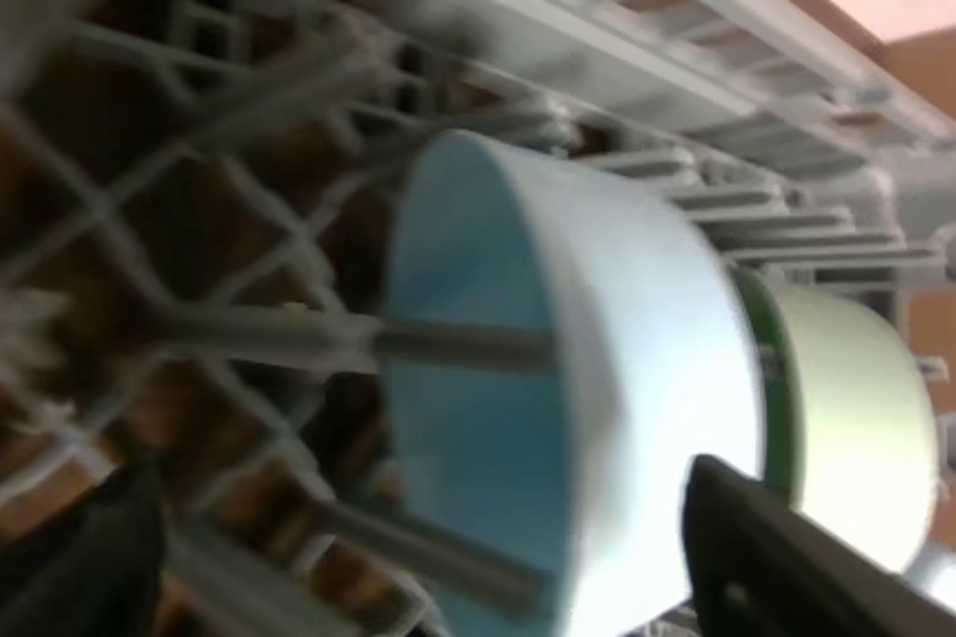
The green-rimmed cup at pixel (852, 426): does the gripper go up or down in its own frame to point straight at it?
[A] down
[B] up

A

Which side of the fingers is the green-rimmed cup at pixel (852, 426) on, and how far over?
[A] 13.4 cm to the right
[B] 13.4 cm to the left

A

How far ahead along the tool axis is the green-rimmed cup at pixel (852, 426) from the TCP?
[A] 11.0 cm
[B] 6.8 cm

A

